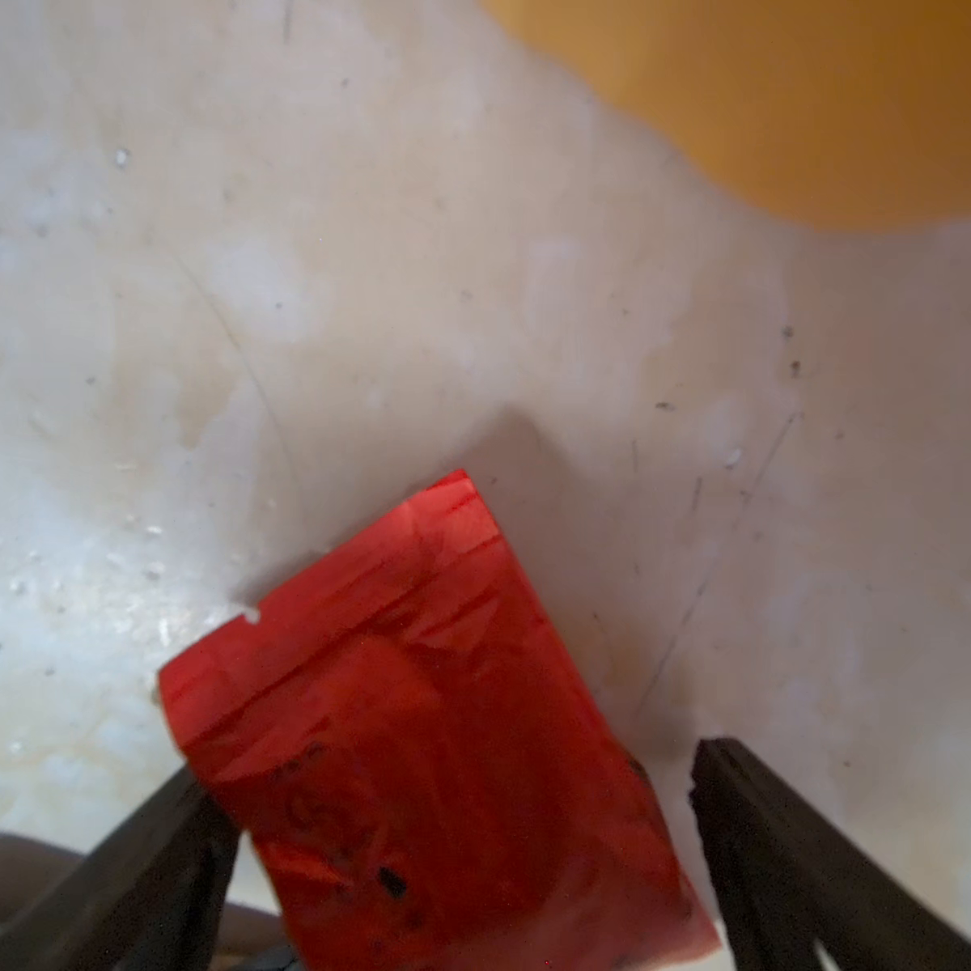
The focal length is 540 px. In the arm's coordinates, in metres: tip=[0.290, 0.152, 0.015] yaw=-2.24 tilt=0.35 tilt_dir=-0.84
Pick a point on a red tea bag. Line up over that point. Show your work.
Red tea bag: at (419, 714)
Going straight down, the gripper lands at: (464, 790)
Offset right in the image ≈ -0.008 m
Offset up in the image ≈ 0.022 m
Image right, in the arm's axes = (cos(yaw), sin(yaw)) = (cos(-2.24), sin(-2.24)) = (-0.620, -0.784)
Image up, in the arm's axes = (-sin(yaw), cos(yaw)) = (0.784, -0.620)
Move = offset right × image right + offset up × image up = -0.008 × (-0.620, -0.784) + 0.022 × (0.784, -0.620) = (0.022, -0.007) m
Goal = tip + move = (0.290, 0.152) + (0.022, -0.007) = (0.312, 0.145) m
Distance to move = √(0.022² + (-0.007)²) = 0.023 m
Lined up before the move (within 0.02 m)? 0.023 ≥ 0.02, so no
